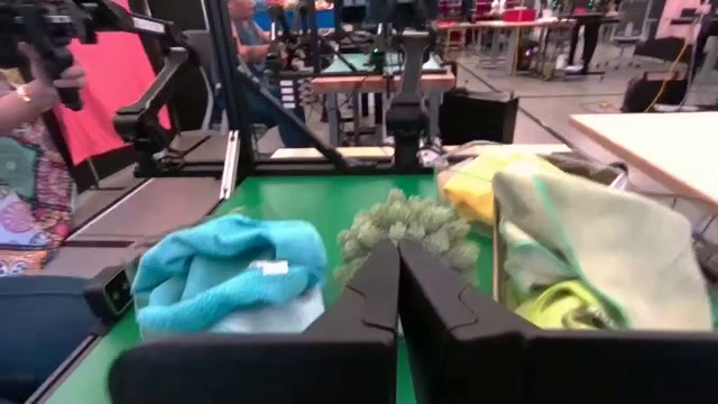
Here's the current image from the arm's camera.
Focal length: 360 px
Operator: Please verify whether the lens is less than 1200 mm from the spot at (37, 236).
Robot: no
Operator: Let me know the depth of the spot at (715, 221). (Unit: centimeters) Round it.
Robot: 57 cm
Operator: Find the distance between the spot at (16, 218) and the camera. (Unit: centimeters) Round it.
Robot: 210 cm
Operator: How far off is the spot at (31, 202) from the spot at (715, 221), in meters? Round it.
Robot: 3.12 m
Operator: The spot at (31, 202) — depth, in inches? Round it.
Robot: 89 in
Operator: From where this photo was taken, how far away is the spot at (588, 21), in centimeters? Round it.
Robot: 501 cm
